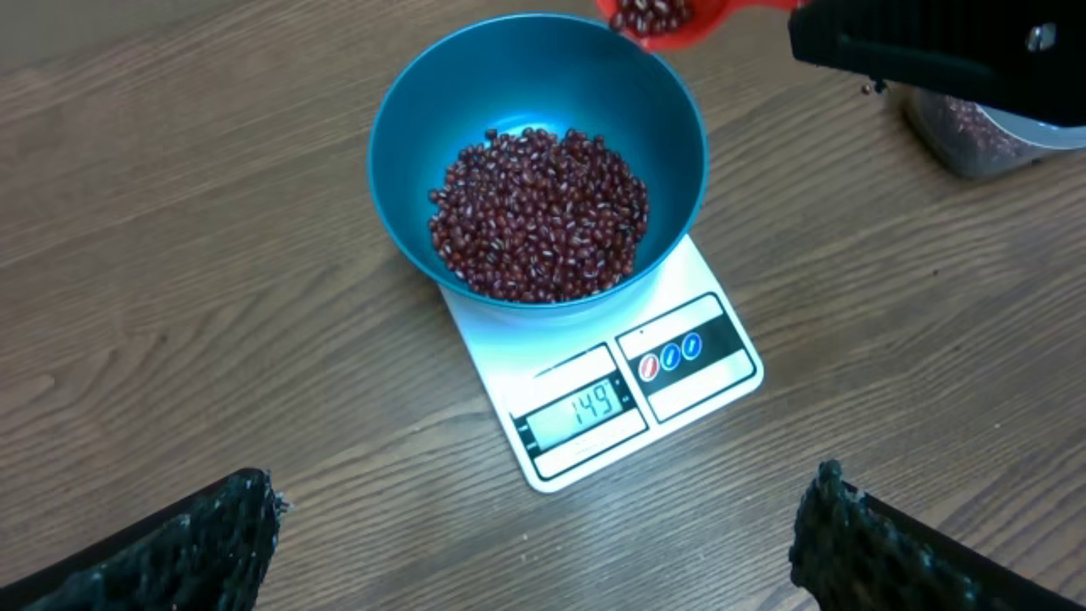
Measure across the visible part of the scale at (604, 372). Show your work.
True size ≈ 15.3 cm
Edges: (489, 395), (720, 286)
Size in the image = √((720 - 489)² + (395 - 286)²) = 255 px
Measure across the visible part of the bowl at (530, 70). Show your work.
True size ≈ 16.7 cm
Edges: (369, 162), (706, 162)
Size in the image = 706 - 369 = 337 px
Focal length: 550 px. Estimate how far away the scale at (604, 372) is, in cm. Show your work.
Distance = focal length · true size / size in the image = 550 · 15.3 / 255 = 33.0 cm
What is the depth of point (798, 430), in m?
0.328
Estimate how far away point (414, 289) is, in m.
0.359
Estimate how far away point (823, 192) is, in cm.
38.0
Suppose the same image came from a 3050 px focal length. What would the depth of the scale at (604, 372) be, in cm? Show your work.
Distance = focal length · true size / size in the image = 3050 · 15.3 / 255 = 183.0 cm
